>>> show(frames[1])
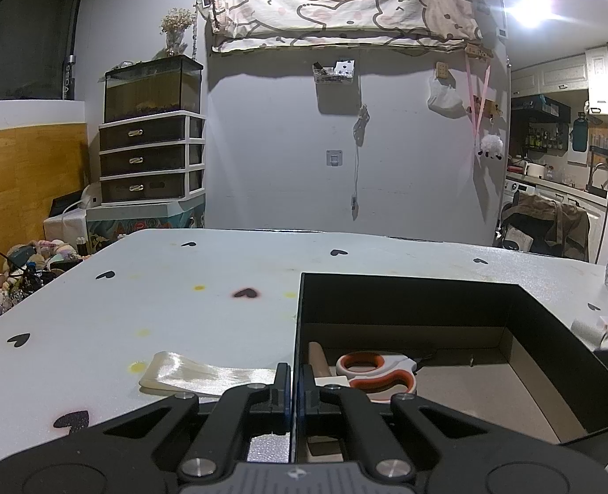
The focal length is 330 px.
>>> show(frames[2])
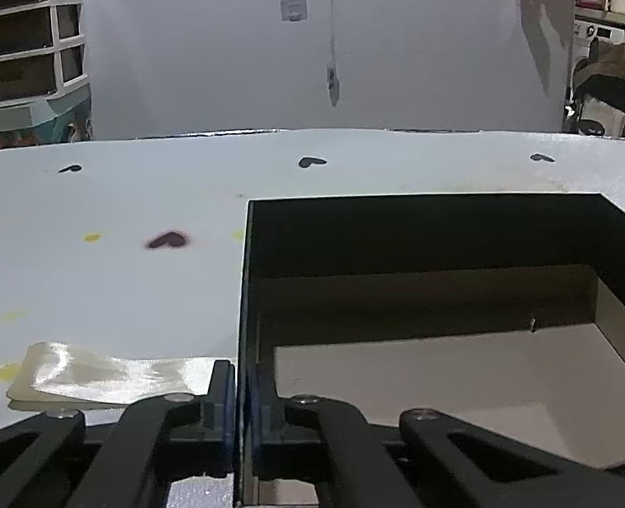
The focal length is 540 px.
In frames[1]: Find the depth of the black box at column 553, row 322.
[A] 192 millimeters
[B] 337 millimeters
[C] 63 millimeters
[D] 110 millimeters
A
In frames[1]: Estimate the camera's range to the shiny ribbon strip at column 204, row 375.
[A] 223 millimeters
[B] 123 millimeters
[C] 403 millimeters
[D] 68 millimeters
A
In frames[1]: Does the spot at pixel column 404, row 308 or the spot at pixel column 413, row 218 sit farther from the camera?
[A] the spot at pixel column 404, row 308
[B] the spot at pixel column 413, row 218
B
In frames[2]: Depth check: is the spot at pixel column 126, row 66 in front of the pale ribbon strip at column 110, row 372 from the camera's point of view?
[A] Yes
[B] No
B
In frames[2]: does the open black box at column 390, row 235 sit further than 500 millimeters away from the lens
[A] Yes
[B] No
B
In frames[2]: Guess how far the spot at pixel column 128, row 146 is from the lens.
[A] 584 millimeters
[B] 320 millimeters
A
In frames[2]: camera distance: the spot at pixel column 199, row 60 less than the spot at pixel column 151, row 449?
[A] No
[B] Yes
A
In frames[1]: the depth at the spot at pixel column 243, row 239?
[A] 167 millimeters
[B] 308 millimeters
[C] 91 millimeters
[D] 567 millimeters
D
